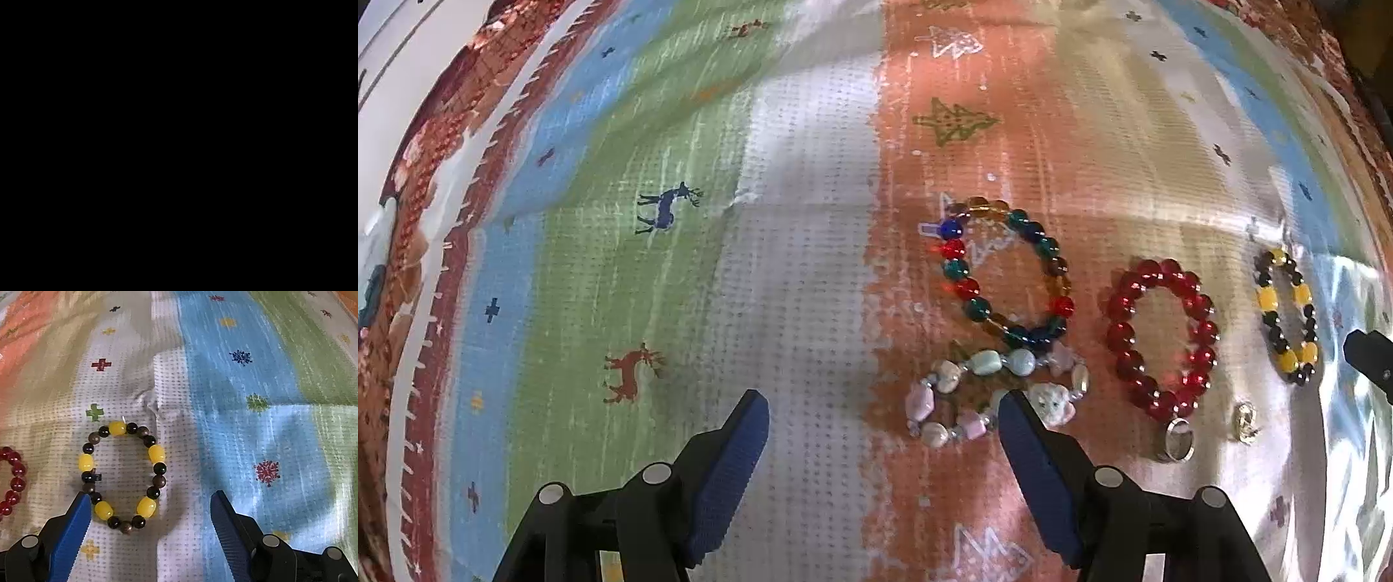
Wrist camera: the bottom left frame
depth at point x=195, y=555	14.6 cm
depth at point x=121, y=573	14.0 cm
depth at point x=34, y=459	17.6 cm
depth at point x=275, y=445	18.3 cm
